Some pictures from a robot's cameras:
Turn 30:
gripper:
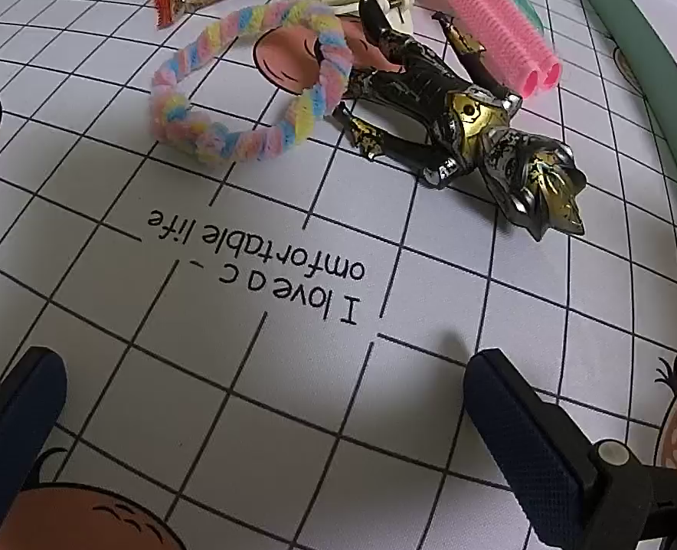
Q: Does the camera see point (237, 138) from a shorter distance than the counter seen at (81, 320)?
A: no
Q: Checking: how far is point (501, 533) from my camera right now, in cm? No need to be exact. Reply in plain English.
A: Looks like 10 cm.
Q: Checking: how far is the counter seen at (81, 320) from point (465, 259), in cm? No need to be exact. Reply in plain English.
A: Around 11 cm, point to point.
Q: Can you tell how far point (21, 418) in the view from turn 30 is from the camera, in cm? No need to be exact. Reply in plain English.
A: About 7 cm from the camera.
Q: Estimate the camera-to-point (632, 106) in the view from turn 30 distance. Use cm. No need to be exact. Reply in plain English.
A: 19 cm from the camera.
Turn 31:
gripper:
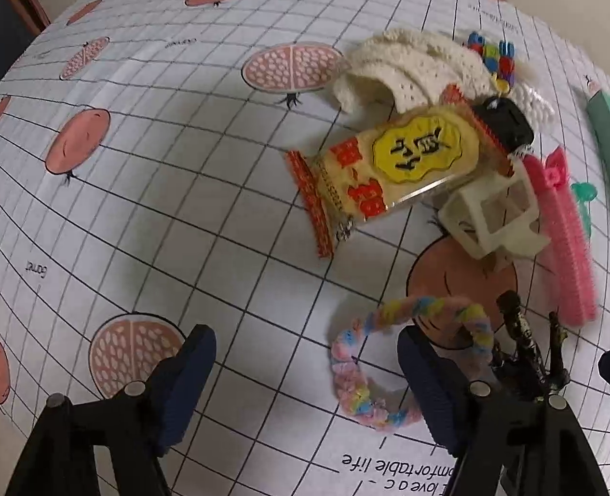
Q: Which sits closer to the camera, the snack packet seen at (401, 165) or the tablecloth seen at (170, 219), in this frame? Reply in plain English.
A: The snack packet is closest.
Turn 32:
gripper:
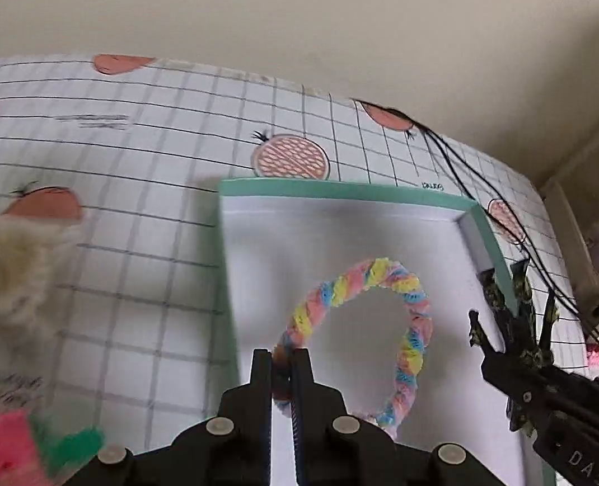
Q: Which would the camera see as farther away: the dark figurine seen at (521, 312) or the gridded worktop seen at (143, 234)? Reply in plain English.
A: The gridded worktop, I'd say.
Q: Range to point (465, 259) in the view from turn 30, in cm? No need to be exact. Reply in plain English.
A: The camera is 13 cm from point (465, 259) in the view from turn 30.
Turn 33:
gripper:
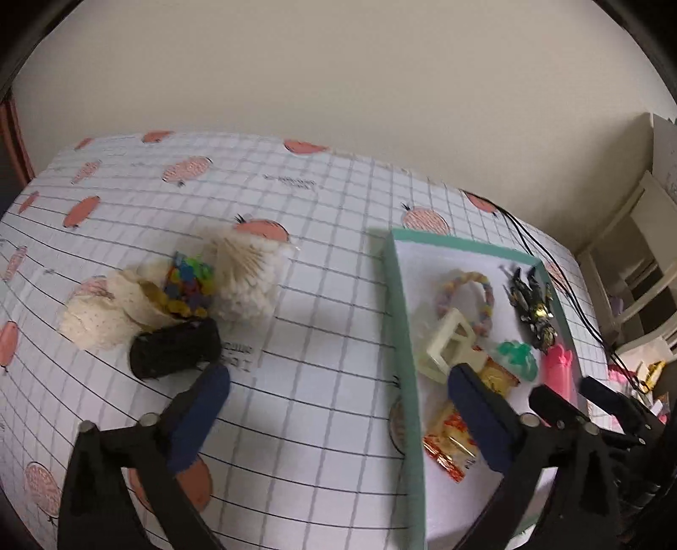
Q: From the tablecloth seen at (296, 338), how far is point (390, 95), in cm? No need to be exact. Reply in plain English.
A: approx 38 cm
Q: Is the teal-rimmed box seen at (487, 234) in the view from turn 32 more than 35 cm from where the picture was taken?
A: no
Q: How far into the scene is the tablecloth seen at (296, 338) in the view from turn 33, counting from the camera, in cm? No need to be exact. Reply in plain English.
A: It's 19 cm away.
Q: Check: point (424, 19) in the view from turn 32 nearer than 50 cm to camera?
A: yes
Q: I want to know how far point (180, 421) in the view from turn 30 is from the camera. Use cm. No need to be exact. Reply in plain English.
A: 10 cm.
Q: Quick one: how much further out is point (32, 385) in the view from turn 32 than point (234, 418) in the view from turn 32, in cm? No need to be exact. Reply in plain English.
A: Point (32, 385) in the view from turn 32 is 6 cm farther back.
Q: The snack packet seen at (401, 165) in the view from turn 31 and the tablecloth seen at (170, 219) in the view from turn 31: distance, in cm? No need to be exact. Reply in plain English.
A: Close to 12 cm.
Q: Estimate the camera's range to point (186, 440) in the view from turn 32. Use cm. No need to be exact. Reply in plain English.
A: About 7 cm from the camera.
